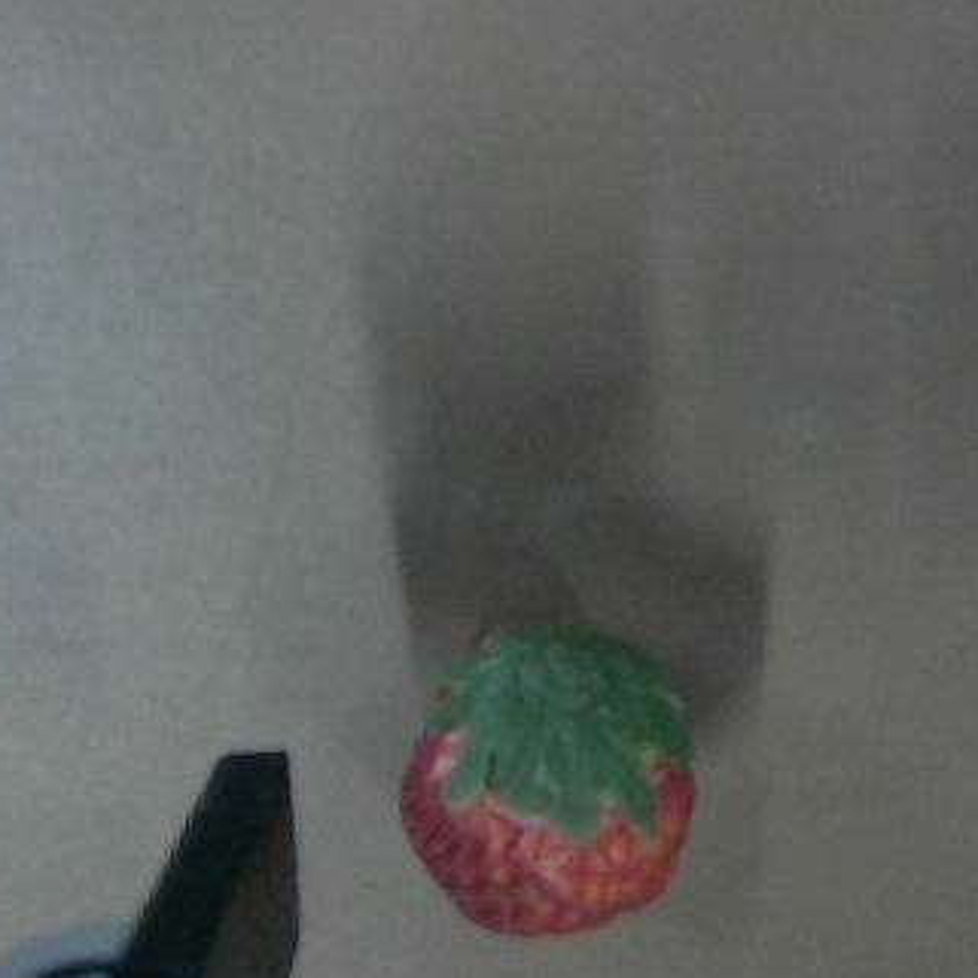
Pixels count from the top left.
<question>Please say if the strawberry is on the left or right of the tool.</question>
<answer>I'd say left.</answer>
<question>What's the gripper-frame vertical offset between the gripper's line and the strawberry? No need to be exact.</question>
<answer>Looks like 8mm up.</answer>
